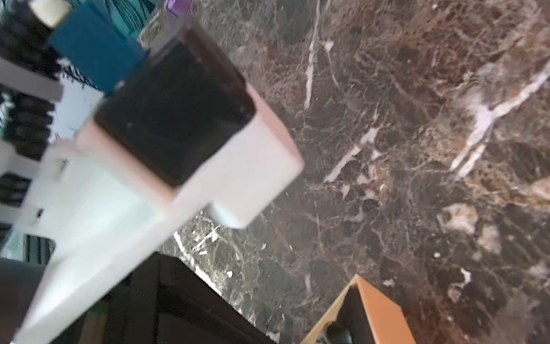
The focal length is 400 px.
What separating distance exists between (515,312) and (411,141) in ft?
0.274

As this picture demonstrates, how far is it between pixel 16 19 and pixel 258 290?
16.5 cm

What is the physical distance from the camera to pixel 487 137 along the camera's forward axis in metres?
0.158

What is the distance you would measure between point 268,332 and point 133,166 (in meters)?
0.139

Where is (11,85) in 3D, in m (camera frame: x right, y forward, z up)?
(-0.056, 0.094, 0.017)

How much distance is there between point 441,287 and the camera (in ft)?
0.491

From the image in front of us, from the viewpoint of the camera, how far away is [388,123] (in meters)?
0.198

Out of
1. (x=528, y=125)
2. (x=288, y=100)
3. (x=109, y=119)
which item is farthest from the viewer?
(x=288, y=100)

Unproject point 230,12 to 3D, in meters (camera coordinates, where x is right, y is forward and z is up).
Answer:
(-0.038, 0.373, 0.131)

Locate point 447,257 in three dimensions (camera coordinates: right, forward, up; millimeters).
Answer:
(69, 152, -32)

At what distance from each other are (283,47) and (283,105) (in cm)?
4.7

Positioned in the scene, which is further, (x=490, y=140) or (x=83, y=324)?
(x=490, y=140)

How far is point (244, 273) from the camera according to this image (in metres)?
0.236

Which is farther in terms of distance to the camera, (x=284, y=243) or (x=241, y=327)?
(x=284, y=243)

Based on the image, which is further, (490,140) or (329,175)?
(329,175)

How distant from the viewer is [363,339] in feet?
0.403

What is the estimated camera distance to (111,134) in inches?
3.66

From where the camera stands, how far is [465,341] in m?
0.136

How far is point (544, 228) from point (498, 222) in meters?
0.016

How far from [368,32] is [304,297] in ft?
0.473

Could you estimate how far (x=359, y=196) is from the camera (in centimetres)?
19.5

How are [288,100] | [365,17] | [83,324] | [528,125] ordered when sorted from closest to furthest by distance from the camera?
1. [83,324]
2. [528,125]
3. [365,17]
4. [288,100]

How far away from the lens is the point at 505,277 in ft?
0.440
